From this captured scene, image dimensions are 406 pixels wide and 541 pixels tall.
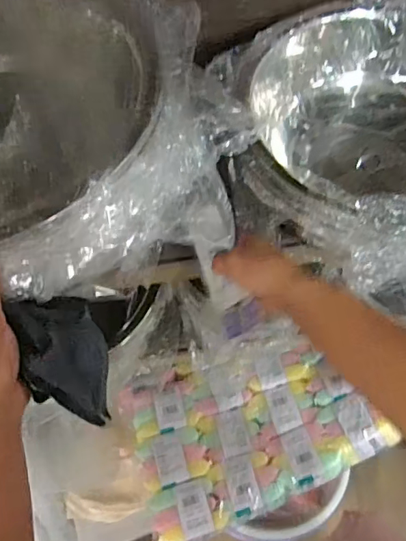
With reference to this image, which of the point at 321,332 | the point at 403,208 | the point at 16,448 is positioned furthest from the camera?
the point at 321,332

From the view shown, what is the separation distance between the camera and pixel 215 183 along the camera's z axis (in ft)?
1.54

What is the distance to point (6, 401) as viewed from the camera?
0.37 meters

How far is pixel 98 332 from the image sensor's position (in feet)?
1.50

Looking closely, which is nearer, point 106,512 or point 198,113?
point 198,113

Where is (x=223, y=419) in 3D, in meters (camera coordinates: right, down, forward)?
(0.040, 0.287, 0.943)

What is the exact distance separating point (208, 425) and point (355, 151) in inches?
22.36

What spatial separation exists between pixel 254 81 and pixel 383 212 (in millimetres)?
215

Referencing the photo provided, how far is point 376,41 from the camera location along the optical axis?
0.63 meters

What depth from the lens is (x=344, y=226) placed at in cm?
45.2

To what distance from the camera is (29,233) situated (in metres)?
0.39

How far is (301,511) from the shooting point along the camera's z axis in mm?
1063

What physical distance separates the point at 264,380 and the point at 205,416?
136 mm

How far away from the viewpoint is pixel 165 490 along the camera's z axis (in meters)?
0.88

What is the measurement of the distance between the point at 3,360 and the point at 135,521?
75.5 centimetres

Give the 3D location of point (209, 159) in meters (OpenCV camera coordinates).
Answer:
(0.007, -0.105, 0.477)

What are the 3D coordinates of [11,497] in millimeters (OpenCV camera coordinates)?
(-137, 163, 355)

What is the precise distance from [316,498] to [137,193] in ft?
3.13

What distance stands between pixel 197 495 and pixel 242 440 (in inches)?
5.10

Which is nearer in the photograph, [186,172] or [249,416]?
[186,172]

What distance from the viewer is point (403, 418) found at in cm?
42.0

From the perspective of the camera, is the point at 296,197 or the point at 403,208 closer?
the point at 403,208

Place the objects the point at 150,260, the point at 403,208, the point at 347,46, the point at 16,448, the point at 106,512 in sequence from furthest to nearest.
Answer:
the point at 106,512 > the point at 347,46 > the point at 150,260 > the point at 403,208 > the point at 16,448
